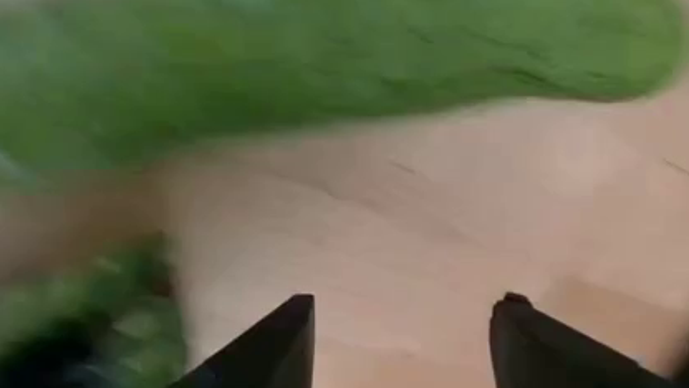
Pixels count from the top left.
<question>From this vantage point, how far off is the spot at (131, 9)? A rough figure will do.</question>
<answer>11 centimeters</answer>
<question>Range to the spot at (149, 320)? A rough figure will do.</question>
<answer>14 centimeters</answer>
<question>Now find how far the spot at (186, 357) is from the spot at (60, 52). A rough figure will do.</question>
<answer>9 centimeters</answer>
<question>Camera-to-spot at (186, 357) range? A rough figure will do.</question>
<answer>15 centimeters</answer>
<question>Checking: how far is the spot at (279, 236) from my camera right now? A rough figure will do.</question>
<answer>15 centimeters</answer>
